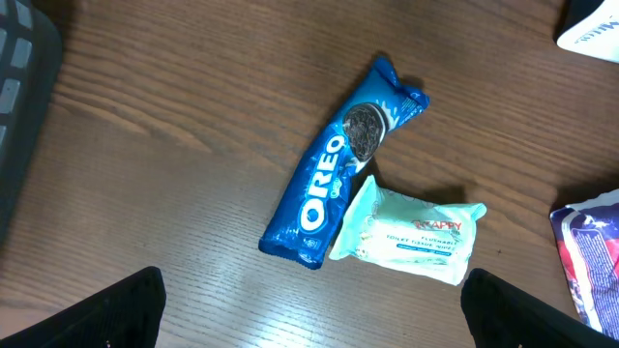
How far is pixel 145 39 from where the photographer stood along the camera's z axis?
284 millimetres

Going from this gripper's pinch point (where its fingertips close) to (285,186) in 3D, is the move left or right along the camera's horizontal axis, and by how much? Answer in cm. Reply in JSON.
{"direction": "left", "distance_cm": 2.4}

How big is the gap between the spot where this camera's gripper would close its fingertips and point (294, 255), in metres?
0.193

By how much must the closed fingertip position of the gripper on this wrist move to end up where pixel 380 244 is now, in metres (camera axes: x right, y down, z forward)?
(0.058, 0.025, 0.170)

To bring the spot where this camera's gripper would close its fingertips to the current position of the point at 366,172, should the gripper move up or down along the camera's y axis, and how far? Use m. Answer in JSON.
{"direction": "up", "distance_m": 0.036}

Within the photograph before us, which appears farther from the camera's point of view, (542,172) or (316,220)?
(542,172)

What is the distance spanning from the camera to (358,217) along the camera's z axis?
267mm

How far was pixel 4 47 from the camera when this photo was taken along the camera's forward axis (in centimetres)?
22.1

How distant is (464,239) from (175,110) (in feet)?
0.917

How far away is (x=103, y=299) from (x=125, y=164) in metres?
0.254

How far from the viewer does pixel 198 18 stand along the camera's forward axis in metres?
0.284

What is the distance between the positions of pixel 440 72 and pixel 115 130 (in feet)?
1.003

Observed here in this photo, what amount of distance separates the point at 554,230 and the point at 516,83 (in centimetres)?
14.2

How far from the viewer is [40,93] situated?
0.264 m

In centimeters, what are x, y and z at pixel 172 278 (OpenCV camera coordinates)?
(-13.4, 9.9, 29.8)

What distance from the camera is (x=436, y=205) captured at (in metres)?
0.273

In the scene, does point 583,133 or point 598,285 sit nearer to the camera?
point 598,285

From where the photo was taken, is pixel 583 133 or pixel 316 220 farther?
pixel 583 133

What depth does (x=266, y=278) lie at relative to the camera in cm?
30.0

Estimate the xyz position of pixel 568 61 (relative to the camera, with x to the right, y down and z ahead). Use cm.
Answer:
(23.9, -10.6, 29.1)

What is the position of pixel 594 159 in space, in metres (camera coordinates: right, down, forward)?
(0.269, -0.015, 0.297)

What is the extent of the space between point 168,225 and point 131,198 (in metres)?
0.043

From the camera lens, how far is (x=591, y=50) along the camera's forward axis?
0.928 feet

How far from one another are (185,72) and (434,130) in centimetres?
23.7

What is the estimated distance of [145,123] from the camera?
0.288 metres
